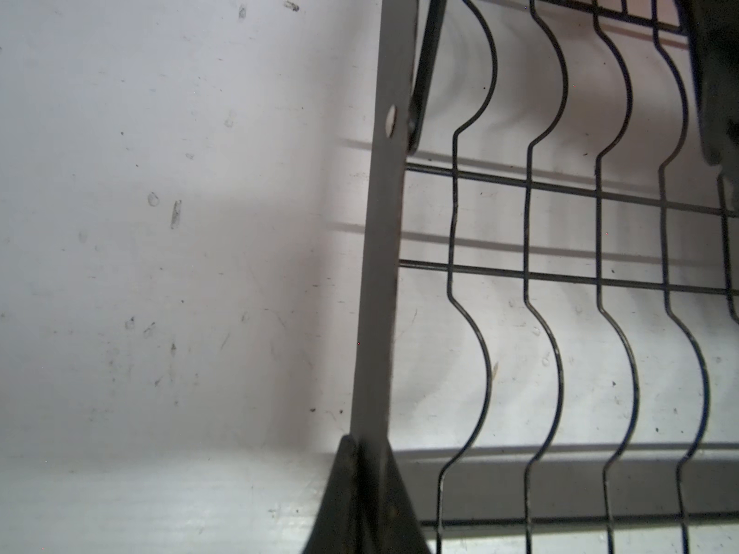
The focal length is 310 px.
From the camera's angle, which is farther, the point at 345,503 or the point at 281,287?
the point at 281,287

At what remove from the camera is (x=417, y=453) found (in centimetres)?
14.0

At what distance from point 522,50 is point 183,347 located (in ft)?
0.69

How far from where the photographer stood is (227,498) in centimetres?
12.5

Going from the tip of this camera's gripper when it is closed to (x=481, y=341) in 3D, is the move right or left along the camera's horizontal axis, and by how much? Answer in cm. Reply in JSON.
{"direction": "right", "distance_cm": 5.5}

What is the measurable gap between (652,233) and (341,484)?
19.1cm

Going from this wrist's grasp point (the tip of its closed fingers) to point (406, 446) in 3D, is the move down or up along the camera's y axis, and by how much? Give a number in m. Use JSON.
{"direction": "down", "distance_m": 0.021}

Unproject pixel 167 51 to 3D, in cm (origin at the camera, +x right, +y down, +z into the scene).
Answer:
(-9.1, -9.5, 13.6)

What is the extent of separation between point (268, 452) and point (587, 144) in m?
0.21

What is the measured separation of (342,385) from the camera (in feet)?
0.45

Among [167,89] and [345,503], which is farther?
[167,89]

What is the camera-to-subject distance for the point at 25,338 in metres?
0.12

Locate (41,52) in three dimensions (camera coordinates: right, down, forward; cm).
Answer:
(-13.8, -8.9, 12.6)

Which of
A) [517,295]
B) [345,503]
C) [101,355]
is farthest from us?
[517,295]

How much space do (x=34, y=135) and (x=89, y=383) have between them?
0.10 m

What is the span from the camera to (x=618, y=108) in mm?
168

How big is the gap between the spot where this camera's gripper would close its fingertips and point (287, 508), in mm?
61

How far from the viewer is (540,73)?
0.16 m

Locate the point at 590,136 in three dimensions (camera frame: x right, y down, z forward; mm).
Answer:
(115, -68, 163)

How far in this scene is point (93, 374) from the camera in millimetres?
119

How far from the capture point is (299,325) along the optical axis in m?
0.14

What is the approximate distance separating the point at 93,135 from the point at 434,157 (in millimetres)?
149

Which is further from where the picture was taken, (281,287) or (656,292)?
(656,292)

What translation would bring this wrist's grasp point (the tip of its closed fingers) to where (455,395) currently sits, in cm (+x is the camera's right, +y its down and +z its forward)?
(4.2, 0.1, 4.8)

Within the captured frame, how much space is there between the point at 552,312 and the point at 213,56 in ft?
0.64

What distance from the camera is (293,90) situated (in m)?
0.14

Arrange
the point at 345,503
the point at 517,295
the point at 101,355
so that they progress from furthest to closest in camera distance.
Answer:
the point at 517,295
the point at 101,355
the point at 345,503
